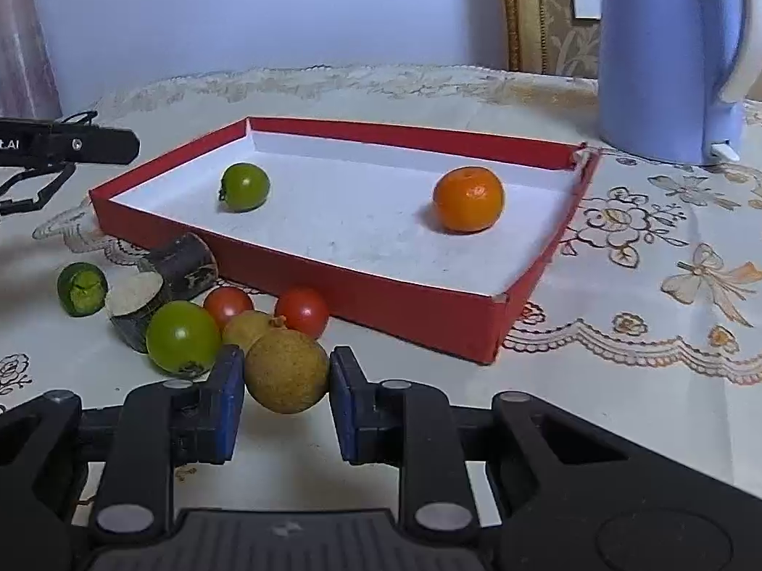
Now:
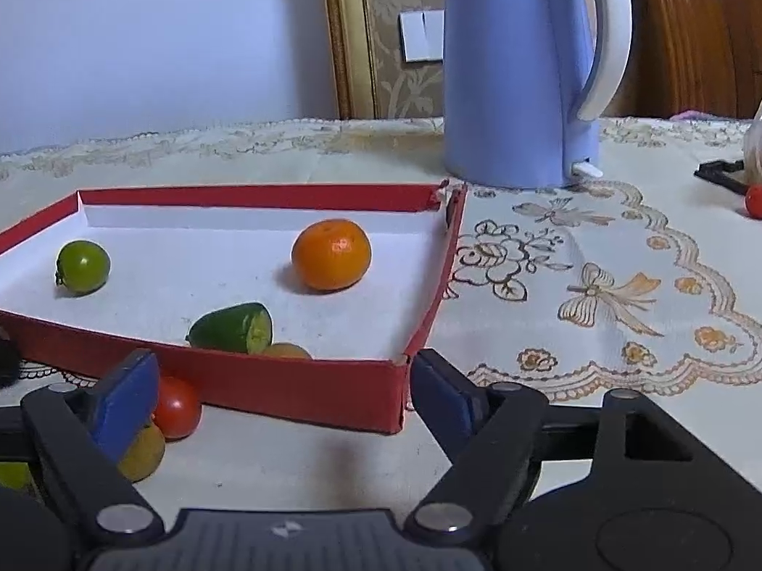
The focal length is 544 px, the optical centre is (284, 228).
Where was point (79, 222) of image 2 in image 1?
[246, 145]
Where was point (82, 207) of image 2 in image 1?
[250, 132]
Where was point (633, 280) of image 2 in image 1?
[741, 267]
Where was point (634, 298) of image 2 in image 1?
[737, 285]
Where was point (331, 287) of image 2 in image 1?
[464, 229]
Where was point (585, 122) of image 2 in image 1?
[726, 103]
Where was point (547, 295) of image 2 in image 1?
[657, 266]
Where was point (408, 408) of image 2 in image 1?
[503, 344]
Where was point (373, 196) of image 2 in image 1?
[516, 150]
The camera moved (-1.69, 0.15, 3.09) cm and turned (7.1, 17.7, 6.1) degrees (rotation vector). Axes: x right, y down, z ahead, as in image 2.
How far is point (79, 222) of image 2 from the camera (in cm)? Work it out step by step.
Match in image 1: (246, 145)
Lens distortion: too large to triangulate
Estimated depth ≈ 44.9 cm
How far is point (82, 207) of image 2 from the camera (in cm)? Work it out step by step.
Match in image 1: (250, 132)
Lens distortion: too large to triangulate
Estimated depth ≈ 45.3 cm
